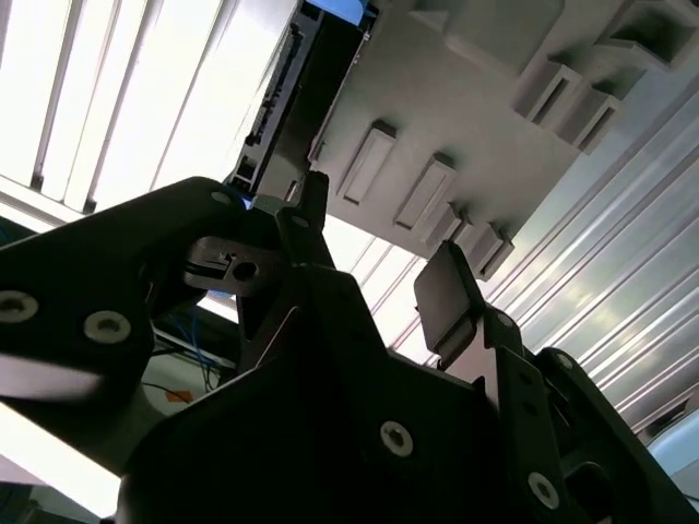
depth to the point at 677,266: 346 mm
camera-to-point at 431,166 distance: 291 mm
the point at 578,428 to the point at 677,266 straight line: 322 mm
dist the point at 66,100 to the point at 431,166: 253 mm
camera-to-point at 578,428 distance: 105 mm
